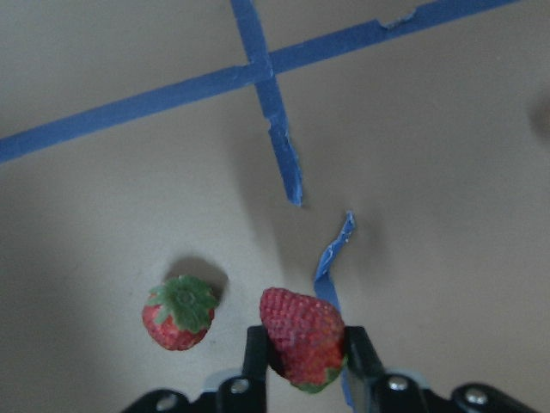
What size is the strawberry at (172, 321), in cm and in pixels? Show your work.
True span ≈ 3.1 cm
Edge pixels: (161, 345), (195, 278)
Apparent span = sqrt((195 - 161)^2 + (345 - 278)^2) = 75 px
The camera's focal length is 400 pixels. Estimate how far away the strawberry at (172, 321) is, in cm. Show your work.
Distance from the camera = focal length * true span / apparent span = 400 * 3.1 / 75 = 16.5 cm
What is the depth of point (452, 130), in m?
0.178
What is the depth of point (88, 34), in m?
0.172
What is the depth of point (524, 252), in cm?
18.8
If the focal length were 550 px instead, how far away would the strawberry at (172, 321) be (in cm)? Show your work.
Distance from the camera = focal length * true span / apparent span = 550 * 3.1 / 75 = 22.7 cm
